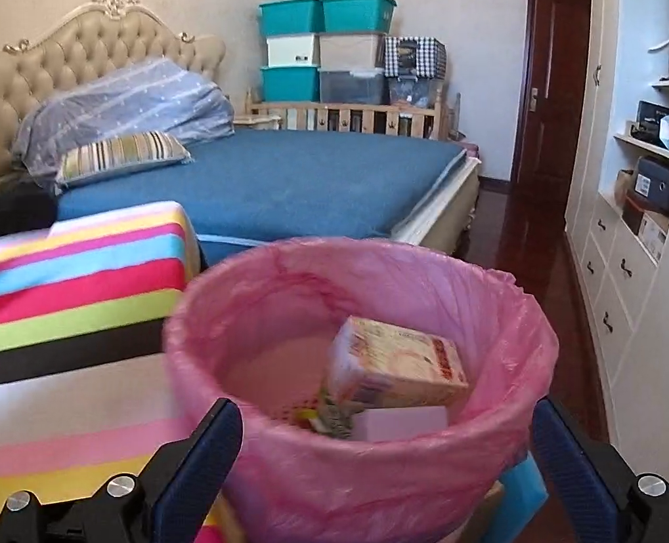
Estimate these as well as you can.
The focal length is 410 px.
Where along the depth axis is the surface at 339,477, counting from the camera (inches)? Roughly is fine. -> Depth: 5 inches.
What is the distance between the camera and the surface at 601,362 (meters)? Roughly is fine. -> 1.13 meters, roughly.
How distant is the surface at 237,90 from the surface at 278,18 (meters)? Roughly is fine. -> It's about 0.76 meters.
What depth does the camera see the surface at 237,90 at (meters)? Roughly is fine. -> 3.24 meters from the camera.
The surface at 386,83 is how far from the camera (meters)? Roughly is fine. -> The surface at 386,83 sits about 3.05 meters away.
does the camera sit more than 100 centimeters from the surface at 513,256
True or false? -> True
